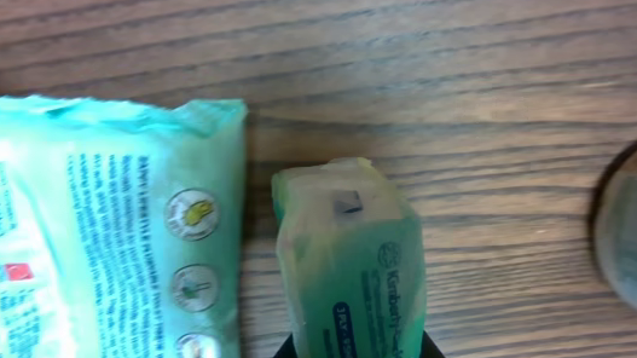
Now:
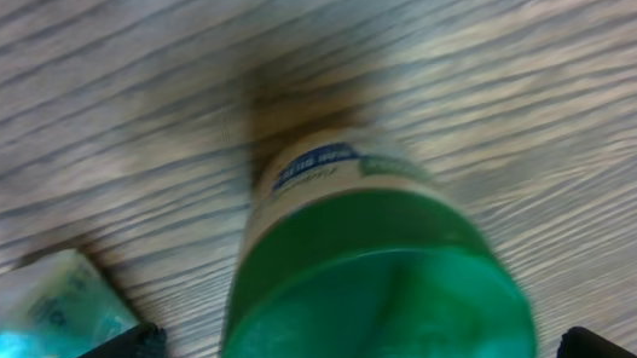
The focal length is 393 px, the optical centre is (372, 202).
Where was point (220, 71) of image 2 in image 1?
[621, 47]
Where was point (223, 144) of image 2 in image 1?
[592, 117]
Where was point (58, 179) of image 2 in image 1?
[432, 106]
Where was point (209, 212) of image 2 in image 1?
[549, 185]
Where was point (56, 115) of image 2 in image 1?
[465, 42]
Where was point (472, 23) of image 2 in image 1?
out of view
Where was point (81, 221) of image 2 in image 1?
[428, 157]
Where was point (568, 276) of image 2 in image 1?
out of view
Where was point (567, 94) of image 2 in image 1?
out of view
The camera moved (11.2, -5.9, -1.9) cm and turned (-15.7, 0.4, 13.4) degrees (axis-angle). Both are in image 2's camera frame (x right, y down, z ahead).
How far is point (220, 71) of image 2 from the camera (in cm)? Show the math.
Same point in image 1: (621, 47)
Lens distortion: small
Without the rotation = (621, 47) rotated by (15.7, -0.4, -13.4) degrees = (600, -163)
Disparity in x = 600 − 220 = 380 px
Pixels from centre = 600 − 372 = 228 px
Depth = (focal length × move right − pixels from centre × move ahead) / disparity = (393 × 11.2 − 228 × (-1.9)) / 380 = (4401.6 − (-433.2)) / 380 = 4834.8 / 380 = 12.7 cm
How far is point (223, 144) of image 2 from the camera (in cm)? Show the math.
Same point in image 1: (592, 117)
Lens distortion: small
Without the rotation = (592, 117) rotated by (15.7, -0.4, -13.4) degrees = (574, -62)
Disparity in x = 574 − 223 = 351 px
Pixels from centre = 574 − 372 = 202 px
Depth = (focal length × move right − pixels from centre × move ahead) / disparity = (393 × 11.2 − 202 × (-1.9)) / 351 = (4401.6 − (-383.8)) / 351 = 4785.4 / 351 = 13.6 cm
